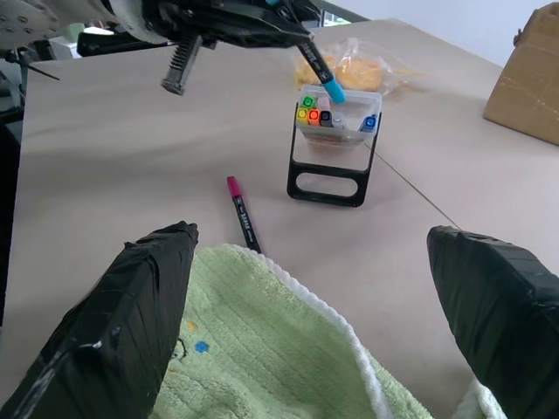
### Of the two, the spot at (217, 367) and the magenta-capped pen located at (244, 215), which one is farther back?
the magenta-capped pen located at (244, 215)

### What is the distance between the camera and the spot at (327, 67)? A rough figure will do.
0.26 m

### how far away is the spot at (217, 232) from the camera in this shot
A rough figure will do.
0.32 m

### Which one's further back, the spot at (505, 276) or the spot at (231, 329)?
the spot at (231, 329)

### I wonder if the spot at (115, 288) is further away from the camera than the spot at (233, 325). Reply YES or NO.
NO

